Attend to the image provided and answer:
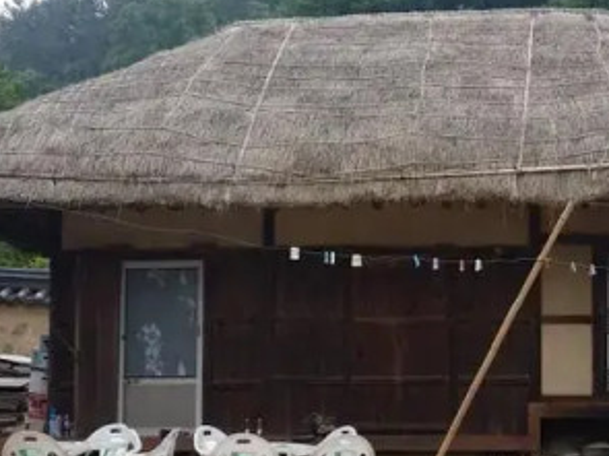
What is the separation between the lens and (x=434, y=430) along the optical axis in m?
11.3

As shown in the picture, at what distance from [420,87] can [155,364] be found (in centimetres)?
327

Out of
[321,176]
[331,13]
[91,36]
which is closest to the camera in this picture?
[321,176]

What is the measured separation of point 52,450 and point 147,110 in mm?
3588

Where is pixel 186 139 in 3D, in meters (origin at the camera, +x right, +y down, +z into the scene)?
(-0.94, -0.71, 11.15)

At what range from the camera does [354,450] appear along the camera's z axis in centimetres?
888

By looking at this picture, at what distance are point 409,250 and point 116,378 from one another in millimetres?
2751

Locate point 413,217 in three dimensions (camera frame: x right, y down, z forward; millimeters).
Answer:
(912, -86, 11457)

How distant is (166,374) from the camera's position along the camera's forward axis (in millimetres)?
11932

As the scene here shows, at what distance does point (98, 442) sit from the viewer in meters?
9.69

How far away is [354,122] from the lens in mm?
11137

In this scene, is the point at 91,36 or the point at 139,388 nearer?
the point at 139,388

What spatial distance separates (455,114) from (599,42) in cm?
200

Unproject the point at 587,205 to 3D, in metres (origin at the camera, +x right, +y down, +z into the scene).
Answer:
(2.23, -0.18, 10.75)

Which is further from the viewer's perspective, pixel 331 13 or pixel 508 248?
pixel 331 13

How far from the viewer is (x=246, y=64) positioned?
40.6 feet

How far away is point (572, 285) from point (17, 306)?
25.6 ft

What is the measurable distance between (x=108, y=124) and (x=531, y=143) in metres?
3.50

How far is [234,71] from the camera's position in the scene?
12.3 meters

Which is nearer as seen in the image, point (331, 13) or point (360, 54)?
point (360, 54)

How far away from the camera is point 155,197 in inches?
422

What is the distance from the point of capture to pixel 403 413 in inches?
448

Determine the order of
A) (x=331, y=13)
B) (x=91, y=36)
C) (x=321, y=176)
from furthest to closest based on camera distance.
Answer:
(x=91, y=36)
(x=331, y=13)
(x=321, y=176)
